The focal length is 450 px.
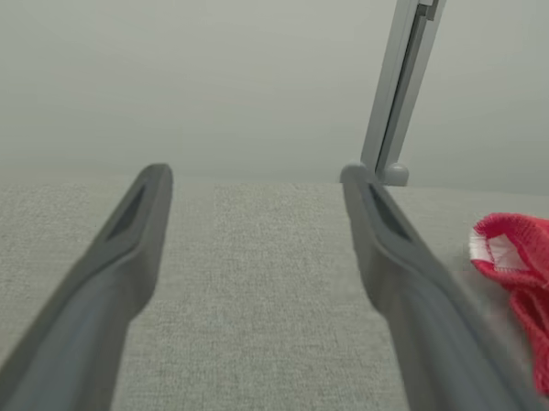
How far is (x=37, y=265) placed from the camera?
0.880 ft

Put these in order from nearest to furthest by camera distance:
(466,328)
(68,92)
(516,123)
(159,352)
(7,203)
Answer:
(466,328) < (159,352) < (7,203) < (68,92) < (516,123)

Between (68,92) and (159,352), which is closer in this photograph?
(159,352)

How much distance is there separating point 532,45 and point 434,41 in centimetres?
14.5

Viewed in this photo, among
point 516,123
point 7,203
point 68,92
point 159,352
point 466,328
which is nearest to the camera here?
point 466,328

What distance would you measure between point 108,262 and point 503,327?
0.250 meters

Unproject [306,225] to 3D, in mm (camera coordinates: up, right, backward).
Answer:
(-15, 24, -337)

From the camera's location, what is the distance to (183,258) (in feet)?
0.946

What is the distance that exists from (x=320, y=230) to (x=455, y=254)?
0.318 feet

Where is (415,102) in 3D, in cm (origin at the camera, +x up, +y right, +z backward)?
(15.4, 21.1, -65.5)

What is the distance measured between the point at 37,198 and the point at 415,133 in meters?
0.540

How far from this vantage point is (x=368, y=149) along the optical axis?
2.268ft

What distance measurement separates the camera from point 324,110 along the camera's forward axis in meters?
0.646

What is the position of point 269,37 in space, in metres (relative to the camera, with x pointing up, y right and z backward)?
(0.227, -0.008, -0.579)

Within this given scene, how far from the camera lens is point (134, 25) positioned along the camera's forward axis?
0.558 m

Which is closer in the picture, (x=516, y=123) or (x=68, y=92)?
(x=68, y=92)

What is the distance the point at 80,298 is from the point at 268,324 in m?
0.186

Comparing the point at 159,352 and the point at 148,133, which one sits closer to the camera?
the point at 159,352

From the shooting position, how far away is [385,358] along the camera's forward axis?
0.781 feet

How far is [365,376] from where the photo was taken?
228 millimetres

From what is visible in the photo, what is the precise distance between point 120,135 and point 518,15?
592 millimetres

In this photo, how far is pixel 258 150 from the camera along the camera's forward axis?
0.675 meters

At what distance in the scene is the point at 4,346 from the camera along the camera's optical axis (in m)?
0.220
